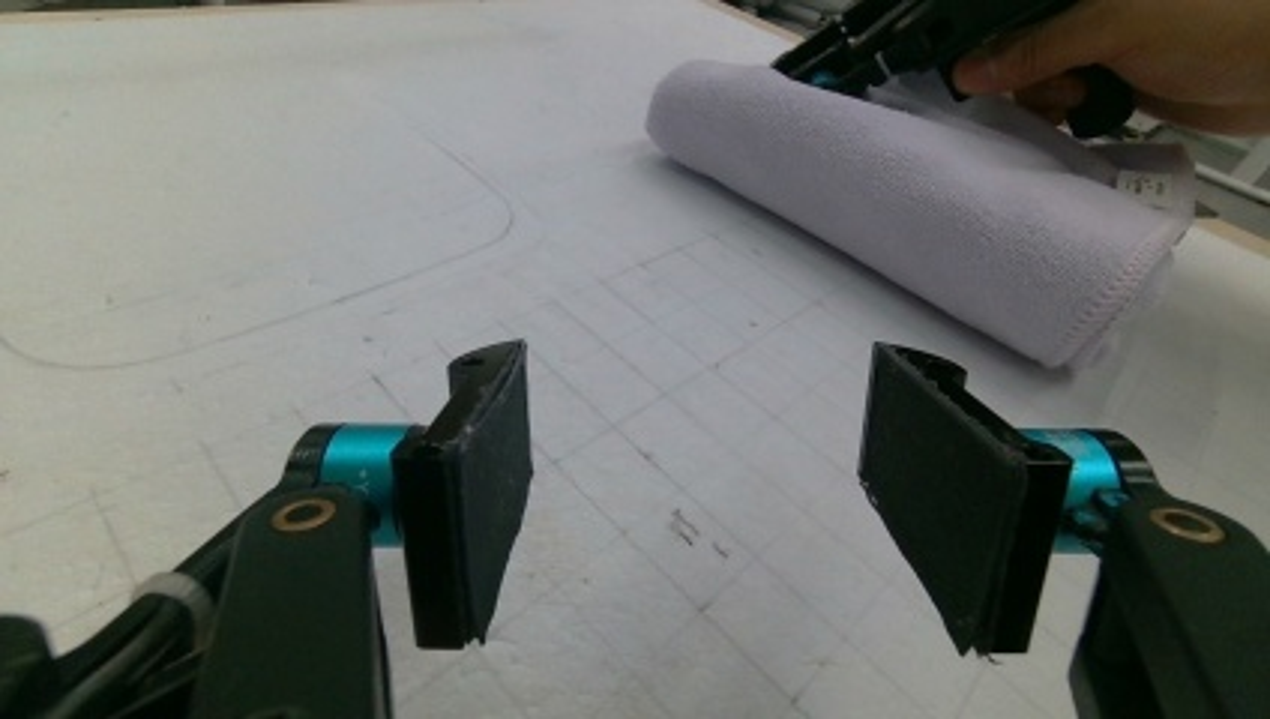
The towel lies at roughly 201 mm from the camera.
The longest side of the towel is approximately 186 mm.
